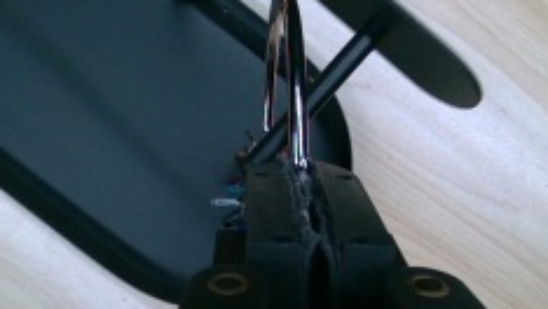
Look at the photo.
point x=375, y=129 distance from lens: 30 centimetres
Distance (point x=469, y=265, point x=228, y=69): 18 centimetres
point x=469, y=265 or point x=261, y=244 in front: point x=261, y=244
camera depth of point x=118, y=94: 29 centimetres
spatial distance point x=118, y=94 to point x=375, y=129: 15 centimetres
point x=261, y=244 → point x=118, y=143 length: 23 centimetres
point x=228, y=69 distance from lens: 30 centimetres
